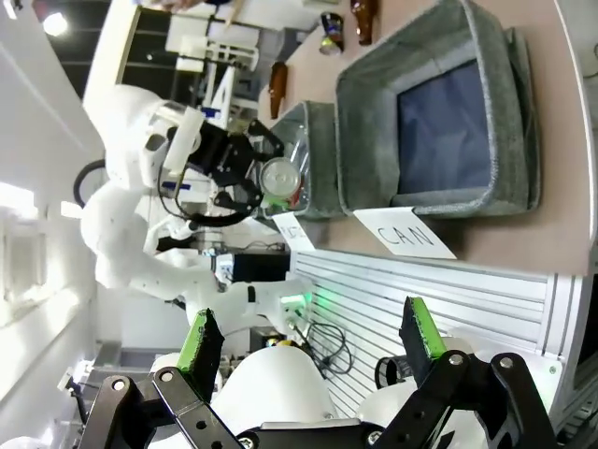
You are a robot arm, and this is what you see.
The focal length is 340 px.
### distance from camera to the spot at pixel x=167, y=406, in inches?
The spot at pixel x=167, y=406 sits about 3.6 in away.

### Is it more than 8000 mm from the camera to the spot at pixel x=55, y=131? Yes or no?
No.

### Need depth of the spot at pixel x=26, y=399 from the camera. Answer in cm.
The camera is 214.0 cm from the spot at pixel x=26, y=399.

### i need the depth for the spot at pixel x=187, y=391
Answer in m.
Around 0.097 m.

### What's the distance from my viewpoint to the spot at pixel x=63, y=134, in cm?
I'd estimate 342.4 cm.

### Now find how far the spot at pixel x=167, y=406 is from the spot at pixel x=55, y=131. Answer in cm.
The distance is about 435.9 cm.

